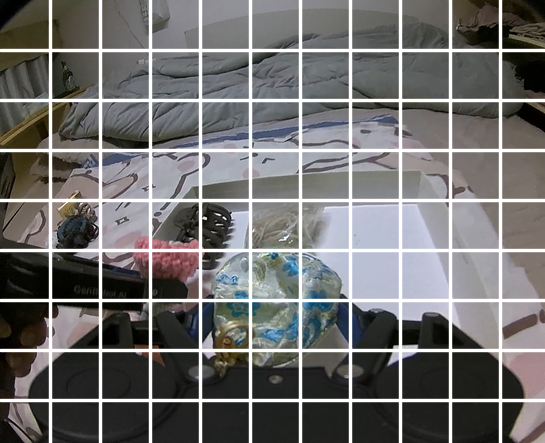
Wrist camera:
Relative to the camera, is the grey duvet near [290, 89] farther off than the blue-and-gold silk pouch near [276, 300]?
Yes.
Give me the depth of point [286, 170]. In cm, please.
42.8cm.
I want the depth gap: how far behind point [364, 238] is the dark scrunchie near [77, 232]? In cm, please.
6.4cm.
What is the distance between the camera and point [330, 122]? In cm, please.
57.2cm.
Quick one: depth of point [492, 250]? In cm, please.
20.6cm.
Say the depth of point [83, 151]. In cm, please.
64.5cm.
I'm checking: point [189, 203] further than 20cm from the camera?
Yes.
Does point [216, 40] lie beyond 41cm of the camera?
Yes.
